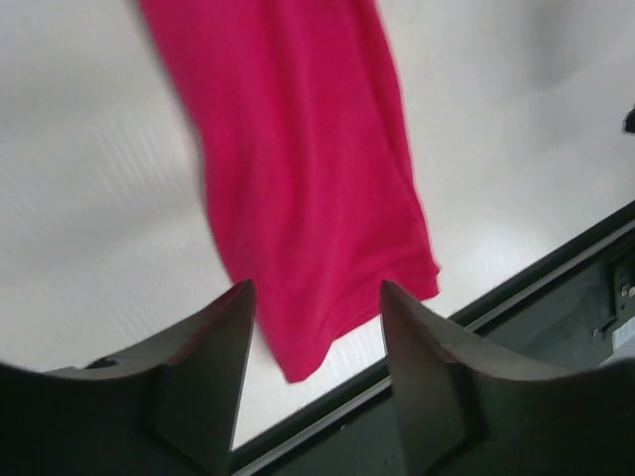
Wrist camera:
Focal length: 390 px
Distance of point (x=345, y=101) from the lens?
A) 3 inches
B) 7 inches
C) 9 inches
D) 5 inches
C) 9 inches
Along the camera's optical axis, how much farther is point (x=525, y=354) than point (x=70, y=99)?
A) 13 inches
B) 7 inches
B) 7 inches
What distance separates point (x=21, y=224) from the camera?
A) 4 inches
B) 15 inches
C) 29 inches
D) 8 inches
D) 8 inches
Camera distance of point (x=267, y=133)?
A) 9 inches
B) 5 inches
A) 9 inches
